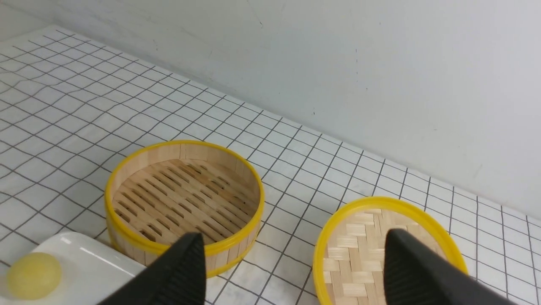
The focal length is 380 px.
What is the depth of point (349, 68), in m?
0.753
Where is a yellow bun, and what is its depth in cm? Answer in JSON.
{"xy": [32, 275], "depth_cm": 44.4}
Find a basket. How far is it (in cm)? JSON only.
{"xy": [183, 191], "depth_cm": 60.7}
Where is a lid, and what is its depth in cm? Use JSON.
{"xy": [359, 253], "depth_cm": 56.0}
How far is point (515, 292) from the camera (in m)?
0.603
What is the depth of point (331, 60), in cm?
76.1
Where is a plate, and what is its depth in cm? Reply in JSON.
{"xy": [84, 262], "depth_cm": 50.2}
